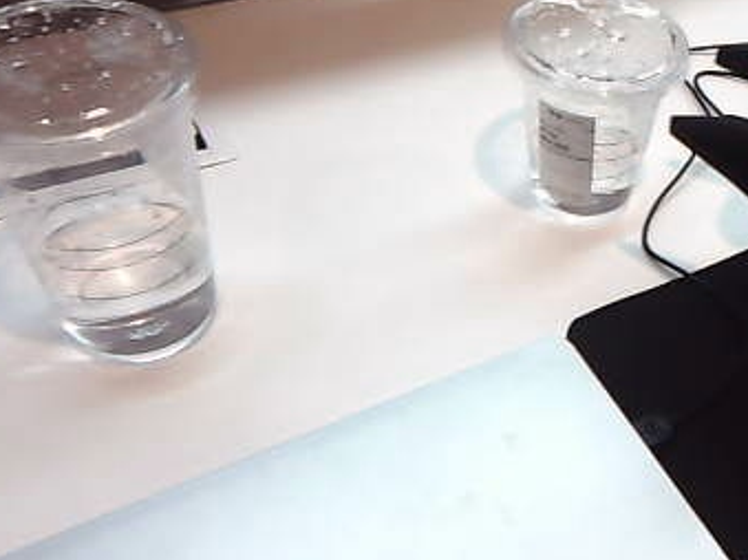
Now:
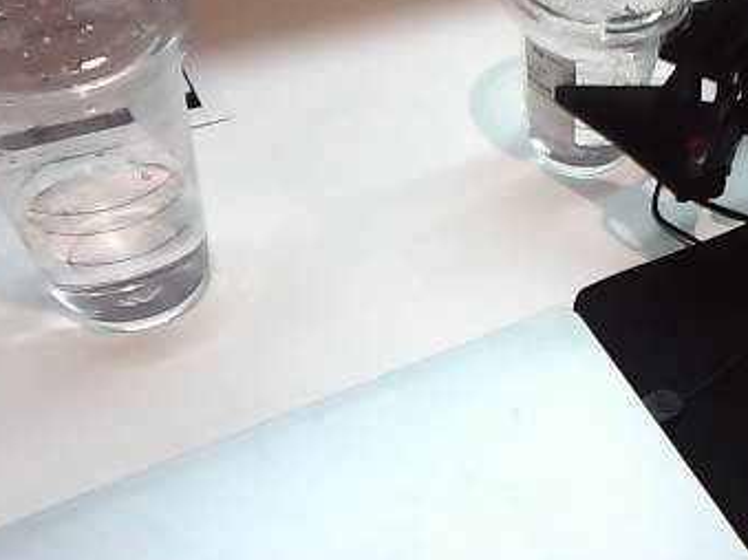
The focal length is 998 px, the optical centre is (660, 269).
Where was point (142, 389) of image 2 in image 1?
[150, 419]
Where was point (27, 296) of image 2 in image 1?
[40, 330]
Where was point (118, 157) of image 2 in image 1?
[130, 197]
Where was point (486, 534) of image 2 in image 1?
[481, 554]
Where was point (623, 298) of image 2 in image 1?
[613, 328]
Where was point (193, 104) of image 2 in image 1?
[200, 146]
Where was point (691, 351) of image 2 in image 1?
[679, 378]
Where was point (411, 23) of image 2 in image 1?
[409, 67]
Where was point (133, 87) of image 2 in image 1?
[145, 130]
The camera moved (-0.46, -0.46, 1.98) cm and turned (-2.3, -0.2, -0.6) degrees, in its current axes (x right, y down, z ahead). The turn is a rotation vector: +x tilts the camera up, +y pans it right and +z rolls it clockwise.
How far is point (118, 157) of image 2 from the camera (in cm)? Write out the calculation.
Match in image 1: (130, 197)
Lens distortion: small
Corrected for the turn = (130, 197) rotated by (2.3, 0.2, 0.6) degrees = (133, 151)
Disparity in x = 133 − 118 = 15 px
Pixels from centre = 133 − 660 = -527 px
Depth = (focal length × move right − pixels from centre × move ahead) ÷ disparity = (998 × (-0.46) − (-527) × 1.98) ÷ 15 = (-459.08 − (-1043.46)) ÷ 15 = 584.38 ÷ 15 = 39.0 cm
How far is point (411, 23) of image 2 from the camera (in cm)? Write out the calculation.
Match in image 1: (409, 67)
Lens distortion: small
Corrected for the turn = (409, 67) rotated by (2.3, 0.2, 0.6) degrees = (413, 22)
Disparity in x = 413 − 411 = 2 px, too small to triangulate
Depth ≈ 62.8 cm
